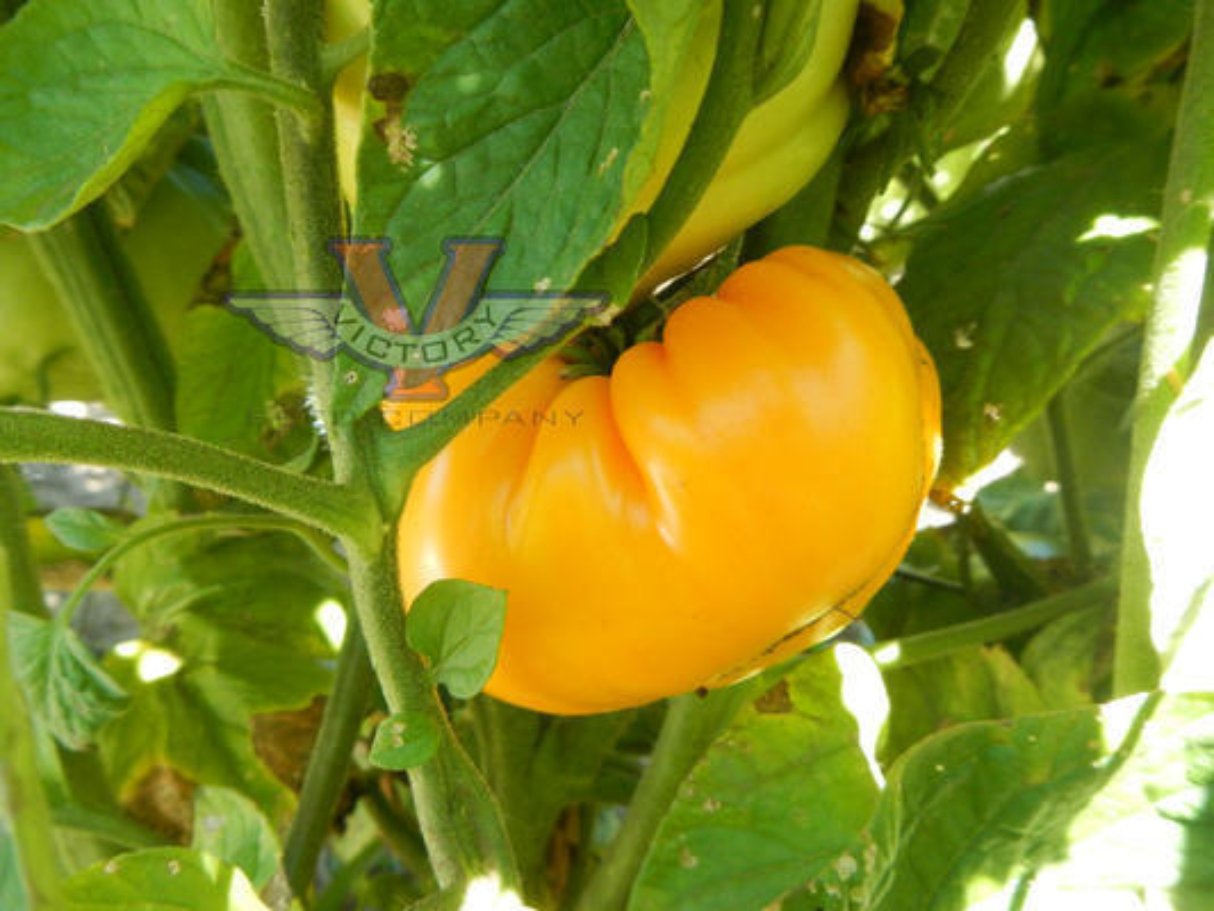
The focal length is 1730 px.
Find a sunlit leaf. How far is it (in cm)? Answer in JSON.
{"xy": [64, 682], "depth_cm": 34.6}
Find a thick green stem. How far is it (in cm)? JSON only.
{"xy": [452, 768], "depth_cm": 29.1}
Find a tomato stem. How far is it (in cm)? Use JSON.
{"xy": [329, 759], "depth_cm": 39.7}
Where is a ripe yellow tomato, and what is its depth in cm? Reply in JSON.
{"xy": [686, 490], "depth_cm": 30.8}
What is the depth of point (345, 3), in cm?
30.4
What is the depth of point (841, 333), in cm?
31.5
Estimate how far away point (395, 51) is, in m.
0.262
